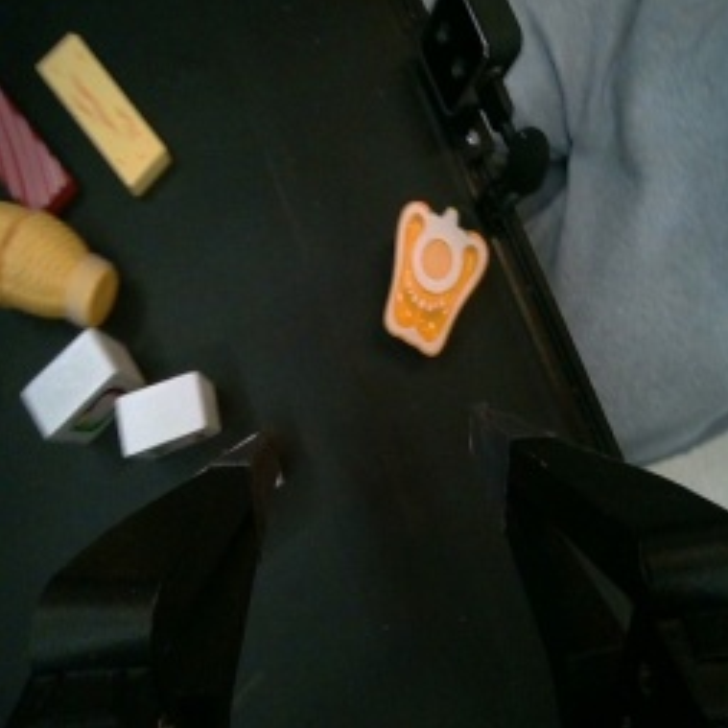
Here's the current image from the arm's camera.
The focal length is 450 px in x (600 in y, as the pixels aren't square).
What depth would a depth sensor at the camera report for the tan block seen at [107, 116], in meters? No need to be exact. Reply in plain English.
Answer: Looks like 0.26 metres.
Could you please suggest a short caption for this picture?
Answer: Gripper over colorful toy pieces
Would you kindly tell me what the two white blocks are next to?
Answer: The two white blocks are next to each other, close to a yellow-orange toy with a rounded body.
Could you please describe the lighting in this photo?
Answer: The lighting is rather dim, leaving the gripper and much of the dark surface in shadow.
